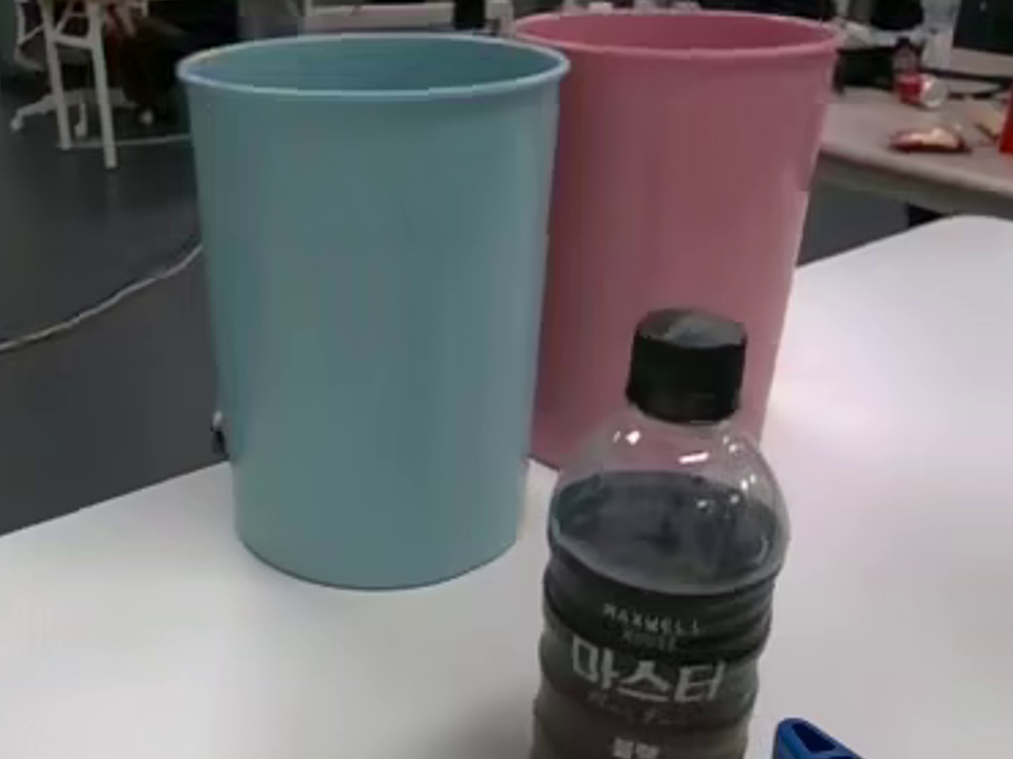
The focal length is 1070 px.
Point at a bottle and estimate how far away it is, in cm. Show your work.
Pixel: (656, 615)
Opposite edges: (544, 574), (771, 620)
Size in the image = √((771 − 544)² + (620 − 574)²) = 232 px
Real size ≈ 6.7 cm
Depth = focal length × real size ÷ size in the image = 1070 × 6.7 ÷ 232 = 30.9 cm
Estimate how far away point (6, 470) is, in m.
2.32
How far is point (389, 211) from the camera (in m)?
0.41
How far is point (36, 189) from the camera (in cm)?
443.4
